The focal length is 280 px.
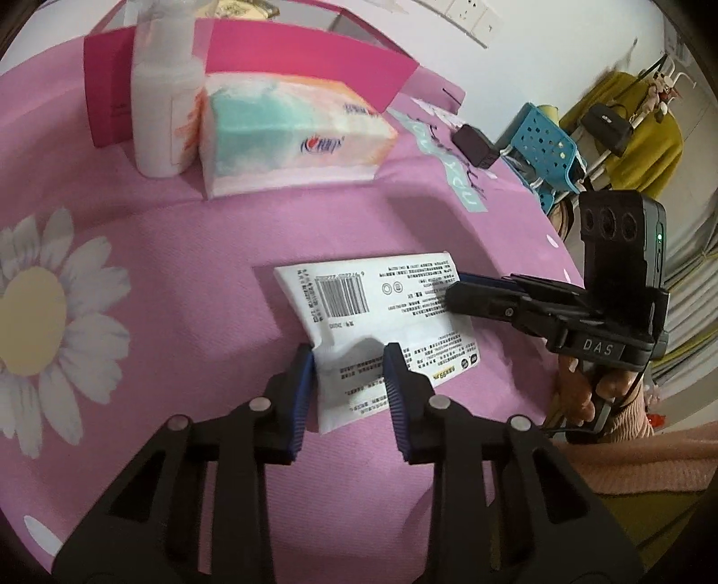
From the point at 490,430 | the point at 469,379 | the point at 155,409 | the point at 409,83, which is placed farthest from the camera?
the point at 409,83

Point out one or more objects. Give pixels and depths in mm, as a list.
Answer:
- open pink box (305,59): 154 mm
- pastel tissue pack (287,130): 127 mm
- blue perforated stool (548,153): 583 mm
- white pump bottle (162,99): 95 mm
- black block (476,144): 324 mm
- flat white wipes pack (382,310): 132 mm

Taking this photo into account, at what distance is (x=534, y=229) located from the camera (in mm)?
328

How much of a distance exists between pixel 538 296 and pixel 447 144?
0.261m

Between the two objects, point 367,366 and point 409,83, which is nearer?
point 367,366

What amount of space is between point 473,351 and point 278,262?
0.128 meters

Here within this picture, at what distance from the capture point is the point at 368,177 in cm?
20.1

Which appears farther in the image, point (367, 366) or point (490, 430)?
point (367, 366)

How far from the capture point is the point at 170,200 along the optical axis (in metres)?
0.132

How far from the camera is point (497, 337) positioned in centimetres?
18.6

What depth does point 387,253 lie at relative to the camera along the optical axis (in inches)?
6.99

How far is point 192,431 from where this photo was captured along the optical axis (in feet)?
0.208

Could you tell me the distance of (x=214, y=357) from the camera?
0.355ft

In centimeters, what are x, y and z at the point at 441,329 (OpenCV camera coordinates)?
(5.2, 2.5, 14.7)

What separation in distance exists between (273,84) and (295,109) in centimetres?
3.0

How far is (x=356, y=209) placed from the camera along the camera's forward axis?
18.6cm

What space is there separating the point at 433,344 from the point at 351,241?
0.078m

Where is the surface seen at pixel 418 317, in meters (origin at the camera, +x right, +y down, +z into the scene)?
(0.037, 0.017, 0.141)
